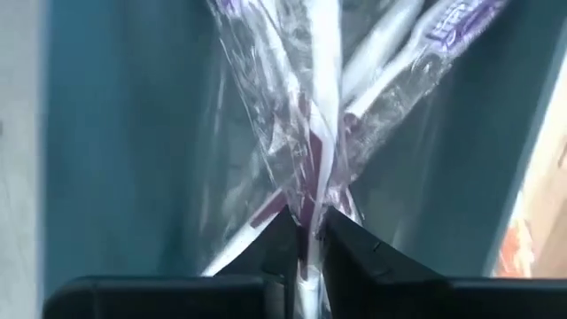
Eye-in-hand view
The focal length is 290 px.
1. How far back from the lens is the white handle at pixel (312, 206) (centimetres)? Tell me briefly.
Depth: 9.8 cm.
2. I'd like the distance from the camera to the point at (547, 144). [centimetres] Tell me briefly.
Maybe 12.9 cm.
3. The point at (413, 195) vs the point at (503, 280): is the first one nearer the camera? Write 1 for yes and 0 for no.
0
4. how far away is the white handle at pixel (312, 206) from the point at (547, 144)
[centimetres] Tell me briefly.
About 11.7 cm.
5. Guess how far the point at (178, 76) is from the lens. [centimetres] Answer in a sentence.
That's 12.2 cm.
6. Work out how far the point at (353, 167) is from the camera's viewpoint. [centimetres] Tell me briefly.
Depth: 11.6 cm.
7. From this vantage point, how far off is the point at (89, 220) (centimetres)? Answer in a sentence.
The point at (89, 220) sits about 10.1 cm away.
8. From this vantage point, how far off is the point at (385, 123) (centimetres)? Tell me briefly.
Close to 11.1 cm.
